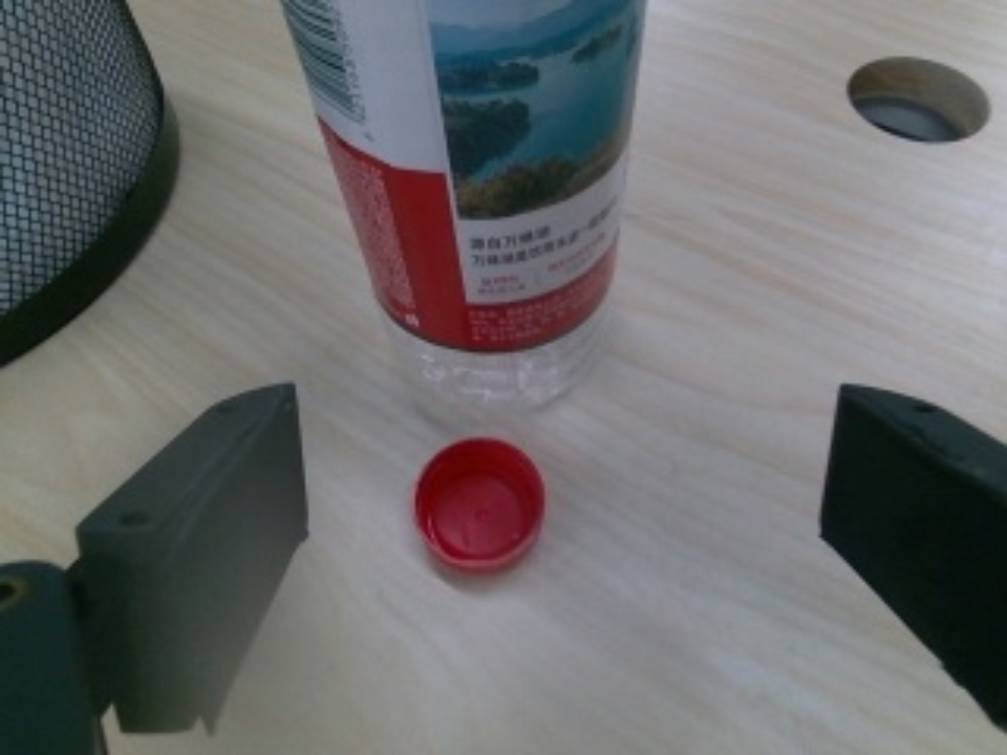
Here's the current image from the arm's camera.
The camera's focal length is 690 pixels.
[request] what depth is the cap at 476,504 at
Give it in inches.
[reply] 7.0
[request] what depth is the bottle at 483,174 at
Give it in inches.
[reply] 4.8
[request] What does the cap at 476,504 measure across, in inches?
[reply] 1.3
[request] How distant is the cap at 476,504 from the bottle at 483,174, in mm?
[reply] 89
